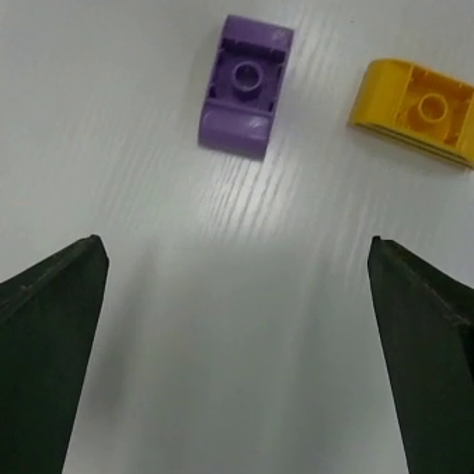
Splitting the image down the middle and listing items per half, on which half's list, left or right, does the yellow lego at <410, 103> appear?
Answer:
right
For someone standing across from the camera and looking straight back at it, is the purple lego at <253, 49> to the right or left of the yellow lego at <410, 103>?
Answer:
right
